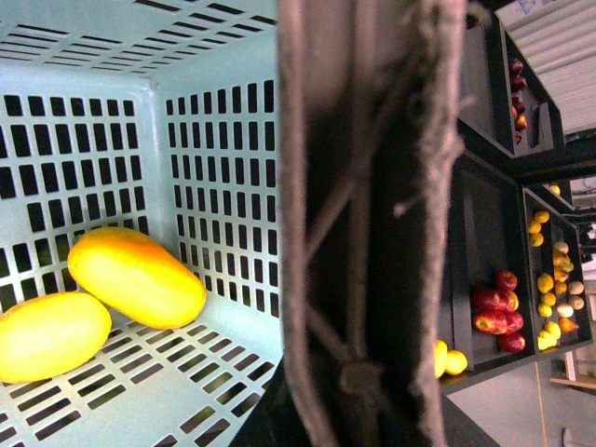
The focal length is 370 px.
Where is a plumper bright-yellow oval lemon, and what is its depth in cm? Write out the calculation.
Location: (49, 336)
Edges: (42, 296), (62, 373)
Apparent size = sqrt((62 - 42)**2 + (373 - 296)**2) = 80 px
True size ~ 5.5 cm
Depth = focal length * true size / apparent size = 370 * 5.5 / 80 = 25.4 cm
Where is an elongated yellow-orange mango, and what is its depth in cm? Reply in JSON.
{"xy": [136, 276], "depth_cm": 27.6}
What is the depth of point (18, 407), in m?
0.237
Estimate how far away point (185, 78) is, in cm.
28.1
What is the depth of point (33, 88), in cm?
25.3
